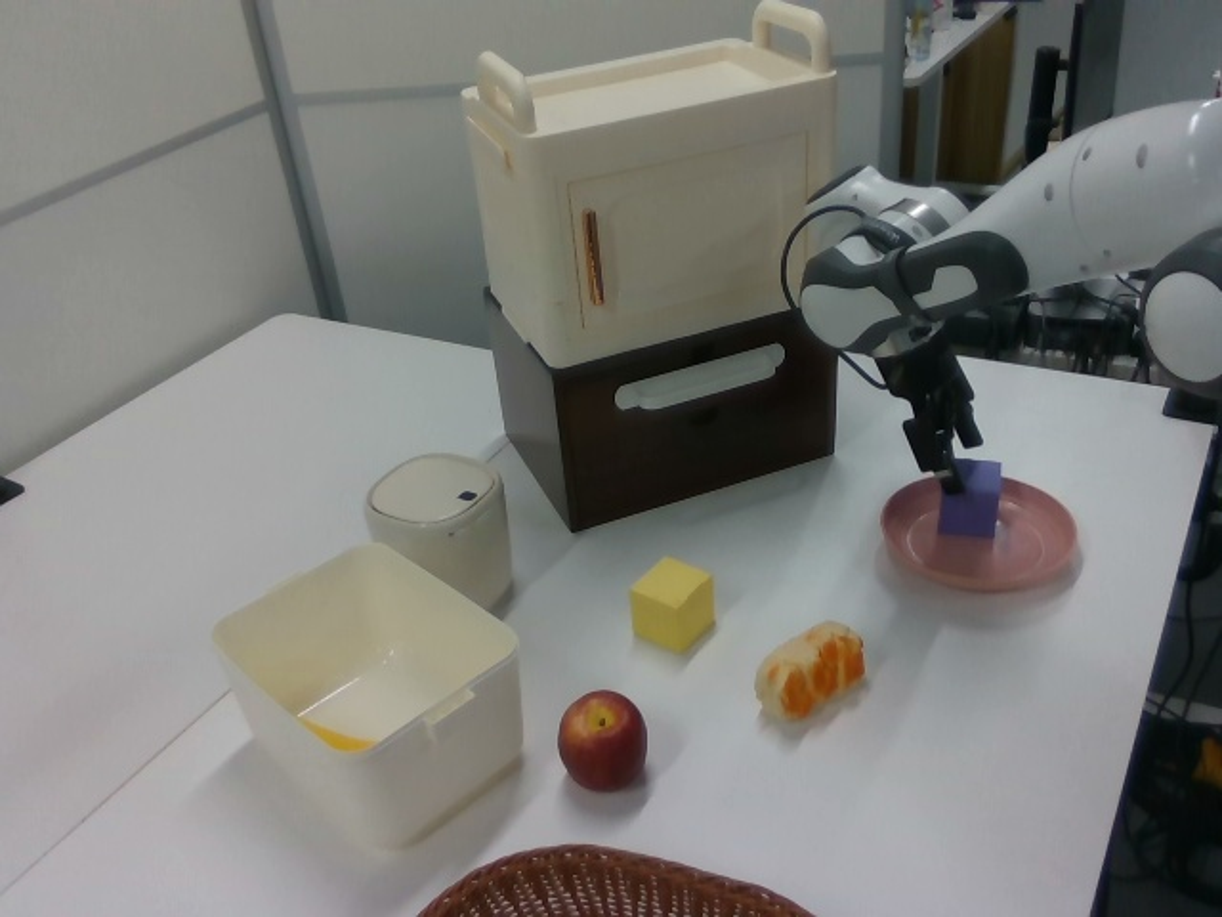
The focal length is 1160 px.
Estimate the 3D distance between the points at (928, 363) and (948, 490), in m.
0.14
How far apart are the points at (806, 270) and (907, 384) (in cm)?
19.8
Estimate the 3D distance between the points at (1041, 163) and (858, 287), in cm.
18.8
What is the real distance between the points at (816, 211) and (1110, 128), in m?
0.35
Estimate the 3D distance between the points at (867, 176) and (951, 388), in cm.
25.2
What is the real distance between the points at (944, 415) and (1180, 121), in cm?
48.2
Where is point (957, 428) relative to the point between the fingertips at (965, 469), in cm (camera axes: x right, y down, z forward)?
0.0, -4.4, 2.7
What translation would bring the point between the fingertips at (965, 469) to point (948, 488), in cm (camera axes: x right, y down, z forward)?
-3.1, 1.9, -4.3
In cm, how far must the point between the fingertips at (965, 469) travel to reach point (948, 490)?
5.7
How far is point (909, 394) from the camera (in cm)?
118.9
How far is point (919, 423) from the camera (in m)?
1.17
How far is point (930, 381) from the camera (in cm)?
117.6
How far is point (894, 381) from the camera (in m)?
1.19
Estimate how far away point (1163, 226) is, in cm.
76.5
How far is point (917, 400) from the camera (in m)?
1.19
